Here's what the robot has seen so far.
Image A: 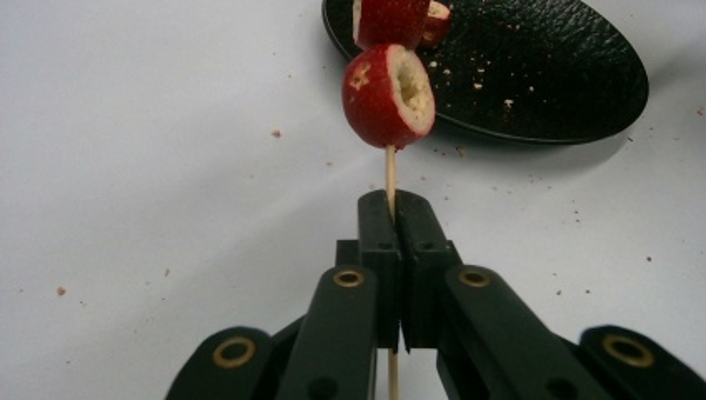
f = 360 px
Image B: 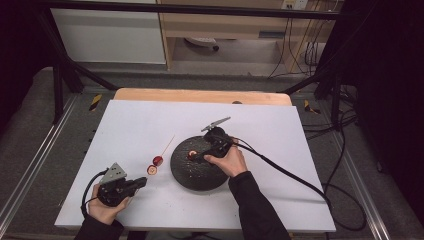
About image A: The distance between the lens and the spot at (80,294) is thirteen centimetres.
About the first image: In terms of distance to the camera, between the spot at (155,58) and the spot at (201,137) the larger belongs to the spot at (155,58).
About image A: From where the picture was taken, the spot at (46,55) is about nineteen centimetres away.
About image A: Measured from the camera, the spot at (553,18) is twenty-seven centimetres away.
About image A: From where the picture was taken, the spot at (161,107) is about eighteen centimetres away.
